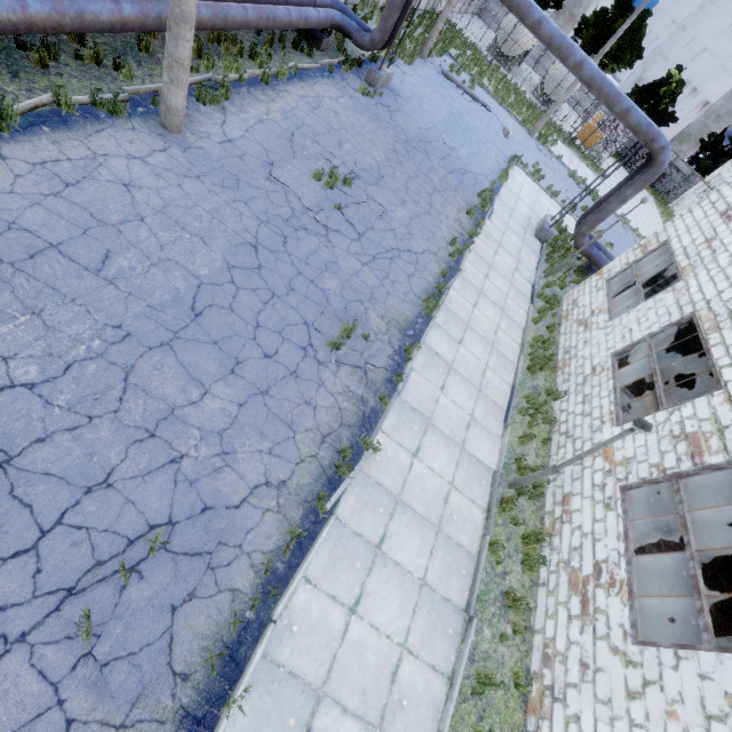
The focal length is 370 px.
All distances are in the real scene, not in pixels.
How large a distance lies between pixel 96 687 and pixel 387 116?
732 inches

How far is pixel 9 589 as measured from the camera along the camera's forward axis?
399cm

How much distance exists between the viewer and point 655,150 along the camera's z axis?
540 inches

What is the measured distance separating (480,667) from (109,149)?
1186 cm

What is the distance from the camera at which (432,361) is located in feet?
30.5

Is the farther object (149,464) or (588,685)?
(588,685)

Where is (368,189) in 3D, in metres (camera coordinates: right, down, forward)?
(0.09, -5.68, 11.77)

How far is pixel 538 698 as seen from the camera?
616cm

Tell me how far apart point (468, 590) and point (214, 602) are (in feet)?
14.5

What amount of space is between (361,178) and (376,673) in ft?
40.8

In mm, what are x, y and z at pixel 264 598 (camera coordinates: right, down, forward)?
(-1410, 3242, 5098)

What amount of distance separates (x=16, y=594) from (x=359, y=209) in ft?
34.8

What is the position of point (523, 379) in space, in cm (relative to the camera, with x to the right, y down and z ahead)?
(471, 39, 1096)

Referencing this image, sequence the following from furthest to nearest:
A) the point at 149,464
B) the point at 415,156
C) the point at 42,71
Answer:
the point at 415,156 > the point at 42,71 > the point at 149,464

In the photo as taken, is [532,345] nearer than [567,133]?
Yes

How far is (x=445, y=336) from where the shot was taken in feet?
32.8

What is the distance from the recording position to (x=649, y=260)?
12.6 meters

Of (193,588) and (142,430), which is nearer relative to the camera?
(193,588)

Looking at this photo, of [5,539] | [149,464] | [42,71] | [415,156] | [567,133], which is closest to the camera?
[5,539]

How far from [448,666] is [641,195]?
164 feet

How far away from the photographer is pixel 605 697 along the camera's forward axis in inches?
213

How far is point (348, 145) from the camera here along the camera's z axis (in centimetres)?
1257

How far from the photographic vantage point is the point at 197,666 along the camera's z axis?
4.43 m
